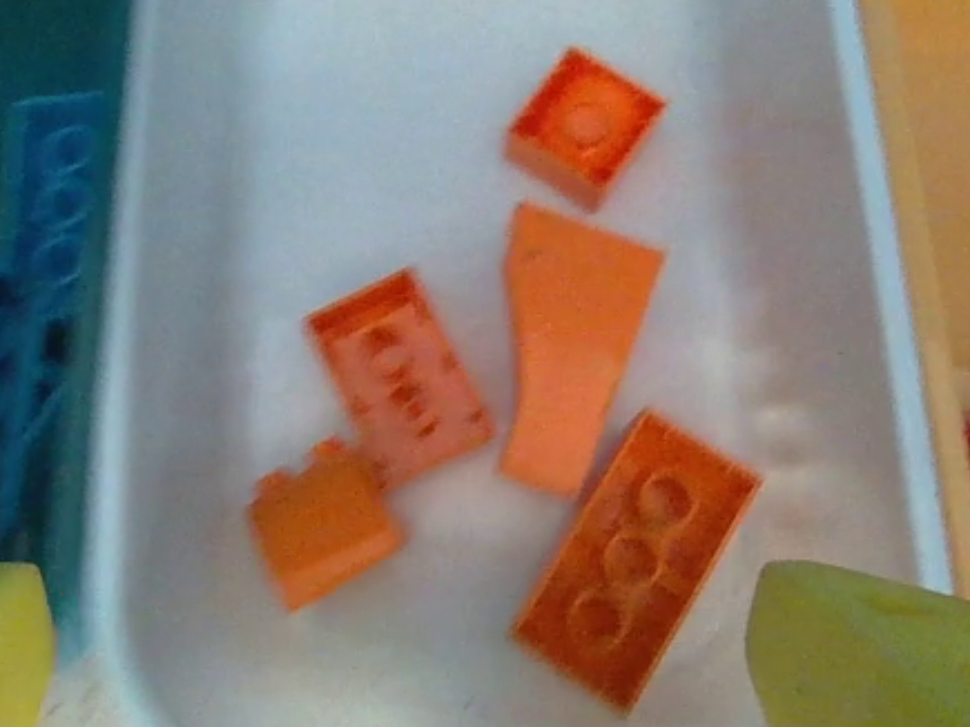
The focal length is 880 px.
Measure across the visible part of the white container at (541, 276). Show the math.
Real size ≈ 16.0 cm
Endpoints: (112, 276), (899, 276)
Size in pixels = 899 - 112 = 787 px
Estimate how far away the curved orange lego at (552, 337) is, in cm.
21.0
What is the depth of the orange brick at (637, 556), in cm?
20.4
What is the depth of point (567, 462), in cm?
19.7
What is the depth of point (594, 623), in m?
0.200
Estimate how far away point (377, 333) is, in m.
0.221
